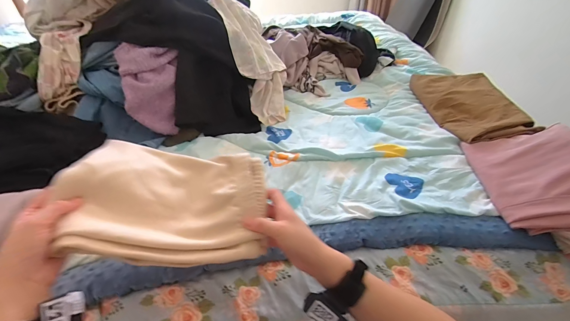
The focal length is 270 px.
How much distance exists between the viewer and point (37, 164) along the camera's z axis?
598 mm

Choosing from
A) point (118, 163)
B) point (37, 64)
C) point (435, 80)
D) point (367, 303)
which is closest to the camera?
point (367, 303)

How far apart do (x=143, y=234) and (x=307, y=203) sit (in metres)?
0.337

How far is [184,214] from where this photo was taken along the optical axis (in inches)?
16.44

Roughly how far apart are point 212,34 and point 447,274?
0.824m

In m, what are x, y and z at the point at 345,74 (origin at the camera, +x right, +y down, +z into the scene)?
(0.242, -0.343, 1.078)

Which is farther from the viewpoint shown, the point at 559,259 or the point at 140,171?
the point at 559,259

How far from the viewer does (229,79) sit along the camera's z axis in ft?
2.753

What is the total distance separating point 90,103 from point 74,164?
1.602 ft

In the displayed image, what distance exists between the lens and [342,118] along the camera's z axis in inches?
33.99

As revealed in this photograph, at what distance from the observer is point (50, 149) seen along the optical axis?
0.617 metres

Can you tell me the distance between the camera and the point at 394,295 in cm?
36.1

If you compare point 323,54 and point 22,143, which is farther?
point 323,54

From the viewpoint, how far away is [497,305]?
482 mm

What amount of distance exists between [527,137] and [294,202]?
1.820ft

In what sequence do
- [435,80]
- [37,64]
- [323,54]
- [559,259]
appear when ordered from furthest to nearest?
[323,54], [435,80], [37,64], [559,259]

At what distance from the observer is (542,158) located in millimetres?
559

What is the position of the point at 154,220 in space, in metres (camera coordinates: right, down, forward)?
(-0.194, 0.090, 0.403)

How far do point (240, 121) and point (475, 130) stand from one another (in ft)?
2.180

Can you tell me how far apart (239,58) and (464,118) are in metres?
0.692

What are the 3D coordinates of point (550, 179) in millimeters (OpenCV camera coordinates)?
(514, 36, 526)

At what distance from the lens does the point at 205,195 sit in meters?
0.430

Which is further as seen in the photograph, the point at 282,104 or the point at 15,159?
the point at 282,104
